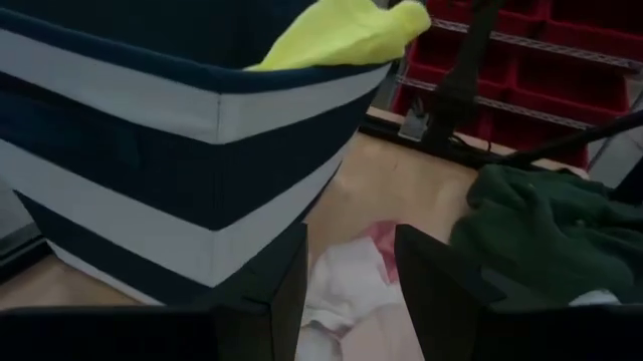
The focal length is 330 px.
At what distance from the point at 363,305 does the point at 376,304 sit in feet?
0.04

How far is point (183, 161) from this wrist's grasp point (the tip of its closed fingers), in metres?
0.11

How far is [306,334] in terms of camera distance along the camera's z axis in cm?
28.0

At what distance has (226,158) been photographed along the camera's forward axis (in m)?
0.17

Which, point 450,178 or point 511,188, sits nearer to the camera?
point 511,188

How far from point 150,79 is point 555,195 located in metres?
0.55

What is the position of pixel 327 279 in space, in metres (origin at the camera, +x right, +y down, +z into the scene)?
(0.003, 0.100, 0.341)

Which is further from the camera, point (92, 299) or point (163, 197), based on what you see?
point (92, 299)

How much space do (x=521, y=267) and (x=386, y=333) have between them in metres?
0.22

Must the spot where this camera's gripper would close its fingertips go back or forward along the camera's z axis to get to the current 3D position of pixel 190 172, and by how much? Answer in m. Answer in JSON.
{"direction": "forward", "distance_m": 0.069}

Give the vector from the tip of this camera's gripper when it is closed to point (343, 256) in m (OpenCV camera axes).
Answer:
(0.011, 0.061, 0.250)

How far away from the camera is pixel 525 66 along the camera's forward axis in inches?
69.47

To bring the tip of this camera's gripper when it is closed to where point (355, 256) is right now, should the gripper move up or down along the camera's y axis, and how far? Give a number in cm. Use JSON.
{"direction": "down", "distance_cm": 6.1}

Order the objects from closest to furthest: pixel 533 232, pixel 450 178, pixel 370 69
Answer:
1. pixel 370 69
2. pixel 533 232
3. pixel 450 178

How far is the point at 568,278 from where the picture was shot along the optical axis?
36.5 centimetres

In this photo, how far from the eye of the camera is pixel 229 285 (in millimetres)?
66

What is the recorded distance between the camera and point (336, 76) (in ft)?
0.67

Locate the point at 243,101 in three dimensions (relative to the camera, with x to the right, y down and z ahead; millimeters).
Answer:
(-38, -39, 155)

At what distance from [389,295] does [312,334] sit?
93 mm

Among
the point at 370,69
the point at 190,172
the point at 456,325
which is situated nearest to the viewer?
the point at 456,325

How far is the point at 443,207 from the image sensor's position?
1.801 feet

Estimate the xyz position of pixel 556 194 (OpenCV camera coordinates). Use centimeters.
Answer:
(35.2, 1.6, 48.9)

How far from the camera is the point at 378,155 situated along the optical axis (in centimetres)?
66.4

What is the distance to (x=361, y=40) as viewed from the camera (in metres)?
0.20

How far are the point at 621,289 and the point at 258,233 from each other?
44.3 cm

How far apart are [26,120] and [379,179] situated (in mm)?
483
